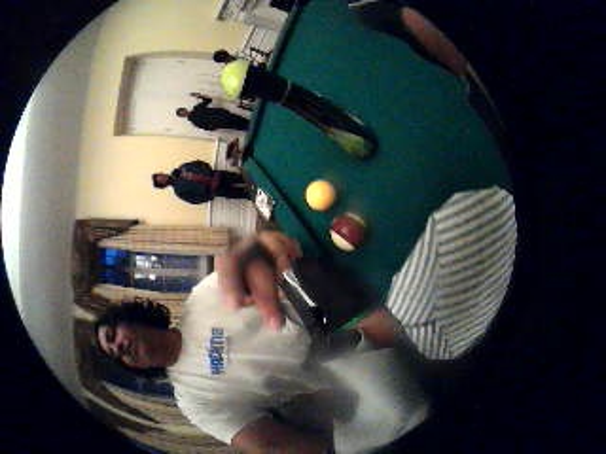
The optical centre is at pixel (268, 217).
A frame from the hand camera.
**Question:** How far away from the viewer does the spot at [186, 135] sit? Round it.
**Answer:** It's roughly 2.2 metres from the lens.

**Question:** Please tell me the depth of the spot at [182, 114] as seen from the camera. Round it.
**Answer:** 1.9 metres, roughly.

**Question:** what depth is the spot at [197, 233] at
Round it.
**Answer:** The camera is 2.4 metres from the spot at [197, 233].

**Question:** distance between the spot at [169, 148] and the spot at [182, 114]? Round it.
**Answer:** Estimated: 0.6 metres.

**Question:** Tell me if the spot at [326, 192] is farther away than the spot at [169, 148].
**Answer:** Nope.

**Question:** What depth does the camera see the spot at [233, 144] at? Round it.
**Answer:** It's about 2.1 metres away.

